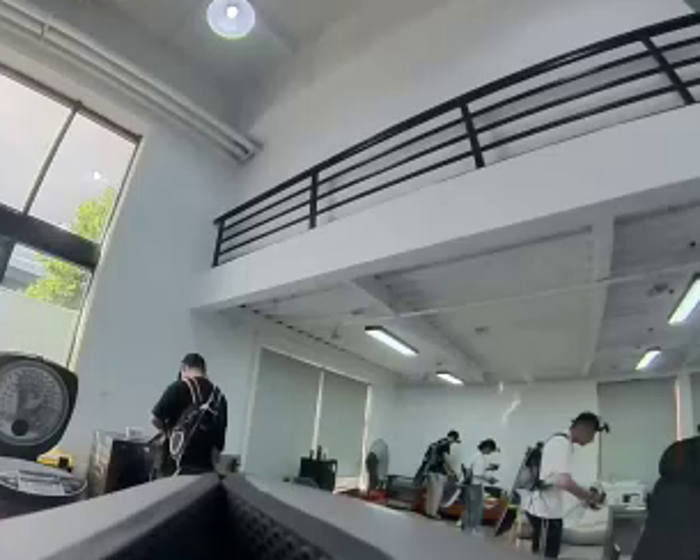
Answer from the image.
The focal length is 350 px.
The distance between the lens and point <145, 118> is 373 cm.
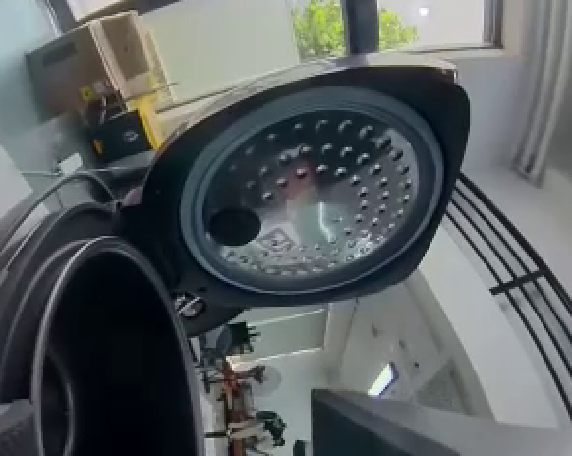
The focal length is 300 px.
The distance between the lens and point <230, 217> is 25 cm.
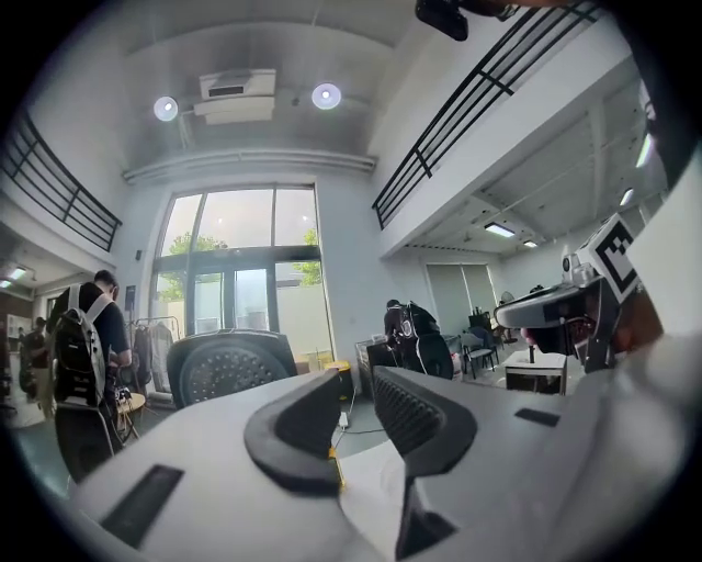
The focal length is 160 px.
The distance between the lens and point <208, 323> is 231 cm.
